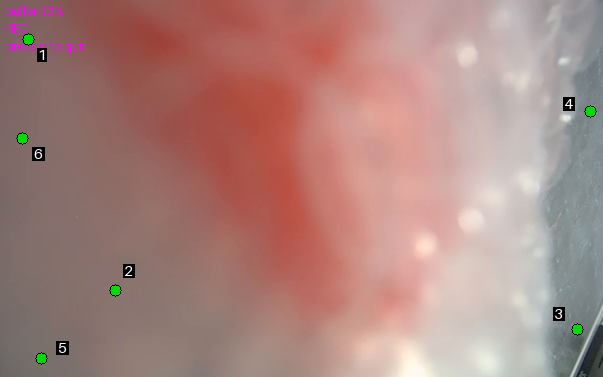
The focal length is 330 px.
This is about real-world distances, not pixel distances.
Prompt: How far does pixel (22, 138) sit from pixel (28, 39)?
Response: 2.1 centimeters

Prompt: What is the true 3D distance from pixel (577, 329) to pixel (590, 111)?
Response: 19.9 centimeters

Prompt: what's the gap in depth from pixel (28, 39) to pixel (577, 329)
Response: 17.4 centimeters

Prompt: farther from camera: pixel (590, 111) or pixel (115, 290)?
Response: pixel (590, 111)

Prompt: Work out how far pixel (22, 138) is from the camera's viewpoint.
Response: 9.1 centimeters

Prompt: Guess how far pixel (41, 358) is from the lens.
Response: 8.9 centimeters

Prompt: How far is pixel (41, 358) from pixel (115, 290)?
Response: 2.0 centimeters

